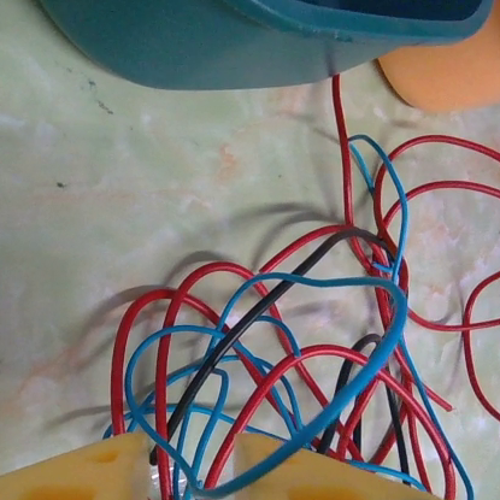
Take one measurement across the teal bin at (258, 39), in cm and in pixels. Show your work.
Physical span ≈ 11.8 cm
Edges: (68, 40), (460, 40)
Span in pixels = 460 - 68 = 392 px
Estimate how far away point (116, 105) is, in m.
0.149
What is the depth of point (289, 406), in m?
0.179
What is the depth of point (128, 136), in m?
0.150
